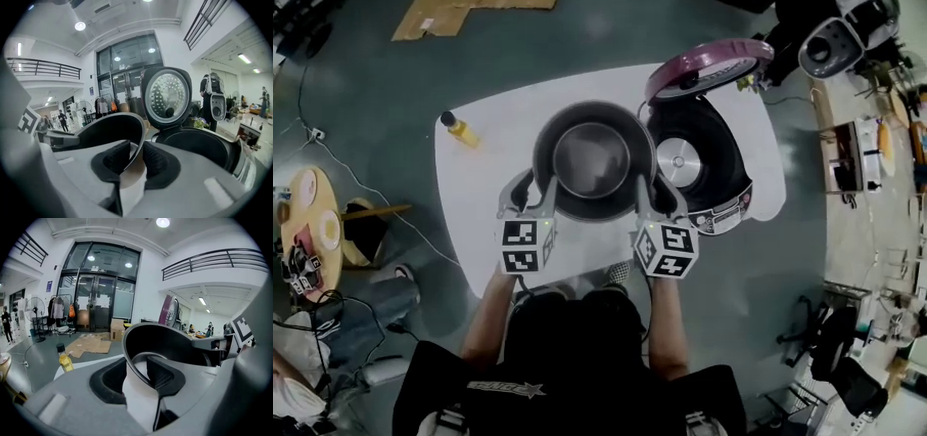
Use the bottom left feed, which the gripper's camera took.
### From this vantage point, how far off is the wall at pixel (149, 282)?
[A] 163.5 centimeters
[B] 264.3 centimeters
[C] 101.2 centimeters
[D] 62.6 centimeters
[B]

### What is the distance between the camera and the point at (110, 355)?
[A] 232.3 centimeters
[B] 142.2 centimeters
[B]

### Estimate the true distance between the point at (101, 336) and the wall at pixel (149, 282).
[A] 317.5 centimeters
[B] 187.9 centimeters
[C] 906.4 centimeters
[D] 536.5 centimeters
[A]

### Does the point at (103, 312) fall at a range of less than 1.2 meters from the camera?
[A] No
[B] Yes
[A]

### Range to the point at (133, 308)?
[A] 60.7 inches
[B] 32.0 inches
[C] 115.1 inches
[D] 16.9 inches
[C]

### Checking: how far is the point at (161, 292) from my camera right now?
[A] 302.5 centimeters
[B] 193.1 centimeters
[A]

